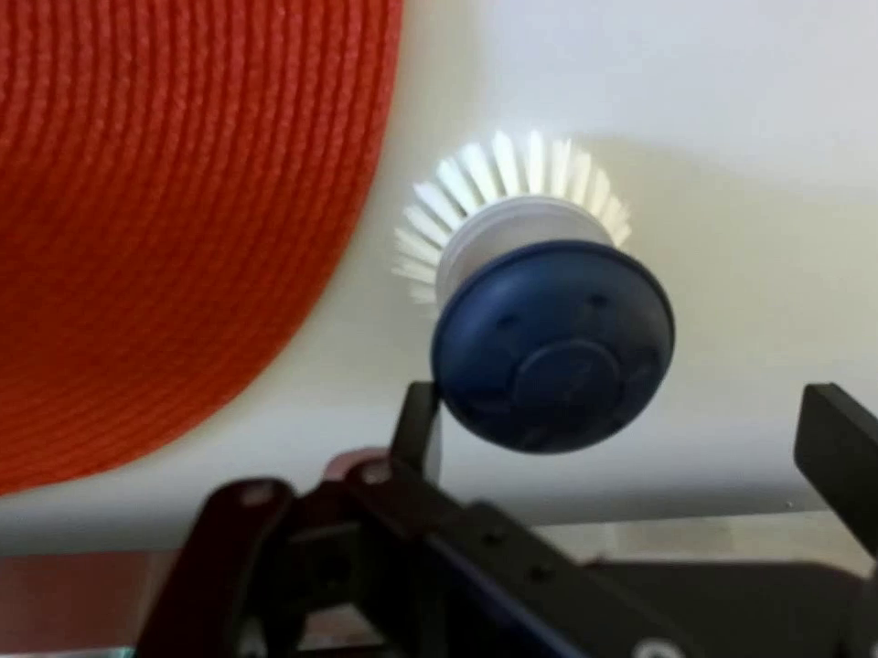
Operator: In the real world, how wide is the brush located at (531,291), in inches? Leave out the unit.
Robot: 1.8
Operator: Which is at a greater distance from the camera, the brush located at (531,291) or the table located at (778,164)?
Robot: table
